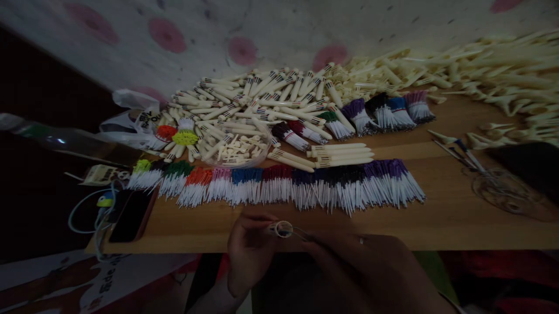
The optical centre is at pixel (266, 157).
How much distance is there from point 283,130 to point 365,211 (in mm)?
271

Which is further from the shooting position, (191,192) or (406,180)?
(191,192)

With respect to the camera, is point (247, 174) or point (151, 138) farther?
point (151, 138)

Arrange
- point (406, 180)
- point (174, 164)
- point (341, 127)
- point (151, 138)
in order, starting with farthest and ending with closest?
1. point (151, 138)
2. point (174, 164)
3. point (341, 127)
4. point (406, 180)

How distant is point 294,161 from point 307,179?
0.060m

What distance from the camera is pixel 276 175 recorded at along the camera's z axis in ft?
1.031

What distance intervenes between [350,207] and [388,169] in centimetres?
12.3

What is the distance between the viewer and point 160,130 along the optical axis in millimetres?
399

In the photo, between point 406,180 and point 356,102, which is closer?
point 406,180

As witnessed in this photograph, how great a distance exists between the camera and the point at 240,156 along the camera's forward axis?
1.119 feet

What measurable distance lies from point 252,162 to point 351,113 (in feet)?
0.941

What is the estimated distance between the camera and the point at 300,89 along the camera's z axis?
0.377 m

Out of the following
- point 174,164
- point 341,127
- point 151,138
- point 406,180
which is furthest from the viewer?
point 151,138

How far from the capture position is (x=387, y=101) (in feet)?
1.032

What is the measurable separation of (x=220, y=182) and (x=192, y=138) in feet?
0.580

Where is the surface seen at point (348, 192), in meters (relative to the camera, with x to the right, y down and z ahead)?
(0.158, 0.091, 0.267)

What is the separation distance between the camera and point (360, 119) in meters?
0.319

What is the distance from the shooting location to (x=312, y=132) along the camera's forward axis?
341 millimetres

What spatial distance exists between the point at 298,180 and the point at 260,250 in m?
0.171

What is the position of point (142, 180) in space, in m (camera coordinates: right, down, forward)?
(-0.352, 0.086, 0.391)

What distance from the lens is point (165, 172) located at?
1.290 ft

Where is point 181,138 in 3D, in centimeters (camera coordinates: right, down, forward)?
(-22.3, -6.7, 36.1)

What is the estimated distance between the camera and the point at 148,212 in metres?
0.338
